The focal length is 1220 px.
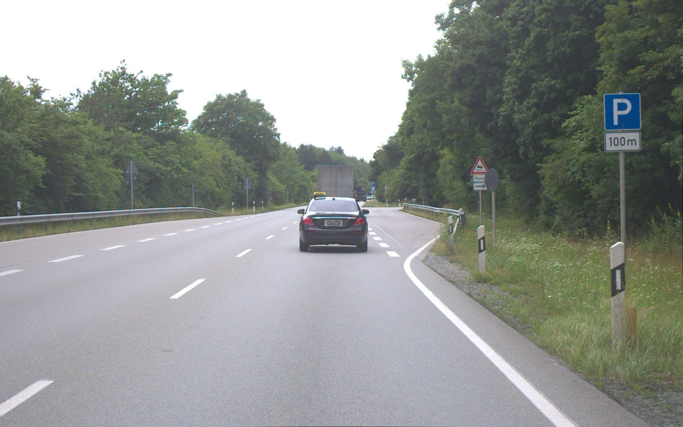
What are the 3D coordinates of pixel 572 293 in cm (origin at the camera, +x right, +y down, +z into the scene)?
(330, 117, 1719)

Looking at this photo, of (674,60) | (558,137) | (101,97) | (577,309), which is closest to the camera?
(577,309)

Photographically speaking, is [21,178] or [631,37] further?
[21,178]

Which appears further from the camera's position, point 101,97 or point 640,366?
point 101,97

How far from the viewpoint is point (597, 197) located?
42.1 metres

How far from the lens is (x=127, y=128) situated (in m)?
76.0

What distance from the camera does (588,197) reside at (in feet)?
138

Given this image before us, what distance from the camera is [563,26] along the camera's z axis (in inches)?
1781

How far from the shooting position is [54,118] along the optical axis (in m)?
55.8

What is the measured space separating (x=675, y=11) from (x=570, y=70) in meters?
11.1

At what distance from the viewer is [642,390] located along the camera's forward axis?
31.4ft

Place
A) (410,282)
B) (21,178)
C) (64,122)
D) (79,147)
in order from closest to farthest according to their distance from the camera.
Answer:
(410,282) → (21,178) → (64,122) → (79,147)

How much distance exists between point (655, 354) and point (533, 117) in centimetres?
3651

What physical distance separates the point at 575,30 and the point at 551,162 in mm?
7594

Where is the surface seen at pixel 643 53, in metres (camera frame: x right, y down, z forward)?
(8.50, -4.33, 34.07)

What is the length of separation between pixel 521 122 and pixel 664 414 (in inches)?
1633

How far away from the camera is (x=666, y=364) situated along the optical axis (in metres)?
10.2

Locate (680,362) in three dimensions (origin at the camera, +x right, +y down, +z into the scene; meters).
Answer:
(2.98, 1.33, 10.64)

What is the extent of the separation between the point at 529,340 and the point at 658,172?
74.8ft

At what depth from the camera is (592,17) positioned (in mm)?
44096

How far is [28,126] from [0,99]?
11170mm

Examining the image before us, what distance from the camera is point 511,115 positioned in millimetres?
53488

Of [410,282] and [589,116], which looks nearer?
[410,282]
